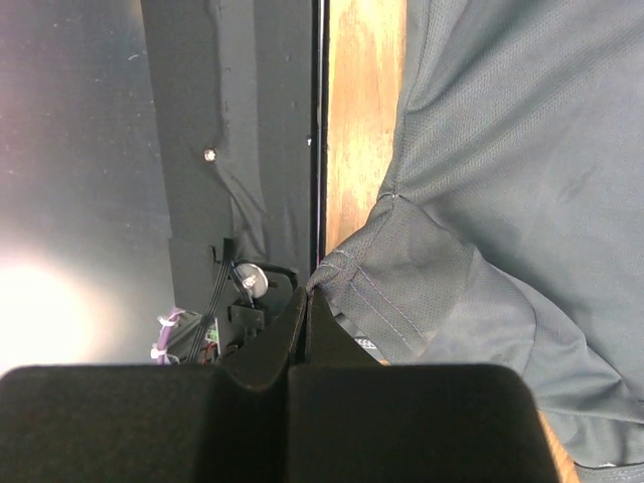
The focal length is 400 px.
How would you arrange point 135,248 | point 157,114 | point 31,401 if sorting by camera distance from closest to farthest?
1. point 31,401
2. point 157,114
3. point 135,248

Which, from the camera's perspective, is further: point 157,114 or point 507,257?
point 157,114

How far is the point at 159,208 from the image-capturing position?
0.320 meters

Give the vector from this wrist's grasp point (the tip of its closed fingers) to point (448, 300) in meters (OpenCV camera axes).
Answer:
(0.059, 0.005, 0.021)

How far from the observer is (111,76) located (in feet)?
0.960

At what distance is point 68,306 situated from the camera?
40.5cm

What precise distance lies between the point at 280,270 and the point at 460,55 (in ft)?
0.607

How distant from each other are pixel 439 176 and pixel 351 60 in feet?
0.284

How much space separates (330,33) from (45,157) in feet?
0.904

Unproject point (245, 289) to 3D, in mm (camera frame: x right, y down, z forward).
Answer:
(-63, 36, 312)

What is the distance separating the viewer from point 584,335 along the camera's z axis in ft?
0.767

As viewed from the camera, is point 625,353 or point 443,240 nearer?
point 443,240

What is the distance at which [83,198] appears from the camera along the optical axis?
344 millimetres

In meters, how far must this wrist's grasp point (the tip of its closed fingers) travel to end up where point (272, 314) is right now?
0.169

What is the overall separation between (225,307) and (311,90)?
7.25 inches

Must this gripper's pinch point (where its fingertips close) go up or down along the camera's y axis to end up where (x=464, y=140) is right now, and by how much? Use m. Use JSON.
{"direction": "up", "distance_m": 0.075}

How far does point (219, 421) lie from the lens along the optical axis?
0.130ft

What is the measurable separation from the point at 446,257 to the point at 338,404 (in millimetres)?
163

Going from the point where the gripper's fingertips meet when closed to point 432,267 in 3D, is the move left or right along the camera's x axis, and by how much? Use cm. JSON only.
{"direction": "right", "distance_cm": 5.4}

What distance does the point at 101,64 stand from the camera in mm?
292

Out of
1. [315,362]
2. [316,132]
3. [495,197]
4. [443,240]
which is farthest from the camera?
[316,132]

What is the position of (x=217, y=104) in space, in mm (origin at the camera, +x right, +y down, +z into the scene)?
(-74, -96, 272)

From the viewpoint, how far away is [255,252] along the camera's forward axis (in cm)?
30.4

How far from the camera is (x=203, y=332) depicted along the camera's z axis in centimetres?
34.8

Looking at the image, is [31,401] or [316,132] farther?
[316,132]

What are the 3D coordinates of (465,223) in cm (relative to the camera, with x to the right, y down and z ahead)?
(8.5, -1.2, 23.8)

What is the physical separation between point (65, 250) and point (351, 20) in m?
0.332
